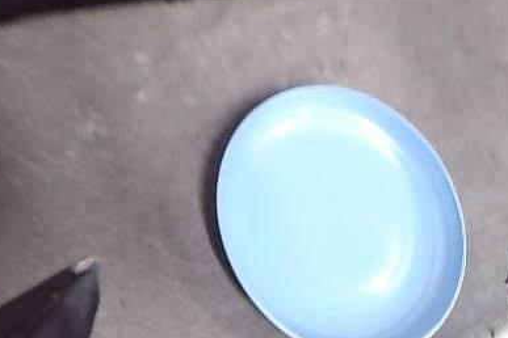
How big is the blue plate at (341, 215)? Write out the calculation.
Actual span ≈ 20.4 cm
Edge pixels: (249, 110), (431, 337)
Span in pixels = √((431 − 249)² + (337 − 110)²) = 291 px
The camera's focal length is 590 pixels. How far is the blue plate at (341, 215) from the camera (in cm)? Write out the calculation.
Depth = focal length × actual span / span in pixels = 590 × 20.4 / 291 = 41.4 cm
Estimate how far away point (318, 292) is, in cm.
41.1
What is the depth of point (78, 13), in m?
0.422
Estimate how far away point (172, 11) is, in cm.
45.9
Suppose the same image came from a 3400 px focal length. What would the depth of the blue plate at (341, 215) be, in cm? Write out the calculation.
Depth = focal length × actual span / span in pixels = 3400 × 20.4 / 291 = 238.4 cm
